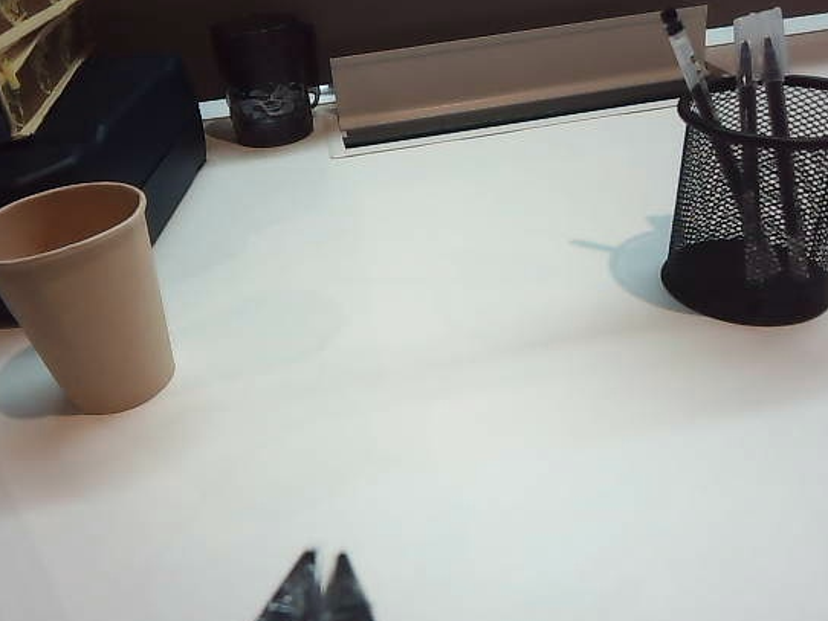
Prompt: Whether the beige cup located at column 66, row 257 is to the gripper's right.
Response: no

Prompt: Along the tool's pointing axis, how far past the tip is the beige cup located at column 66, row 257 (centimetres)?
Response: 19.2 cm

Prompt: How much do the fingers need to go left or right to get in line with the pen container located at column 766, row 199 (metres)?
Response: right: 0.175 m

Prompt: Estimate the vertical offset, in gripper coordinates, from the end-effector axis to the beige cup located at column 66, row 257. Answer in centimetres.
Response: down: 4.2 cm

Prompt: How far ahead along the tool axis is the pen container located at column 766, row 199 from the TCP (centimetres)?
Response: 23.2 cm

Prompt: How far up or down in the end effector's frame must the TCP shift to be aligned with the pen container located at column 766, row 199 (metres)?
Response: down: 0.031 m

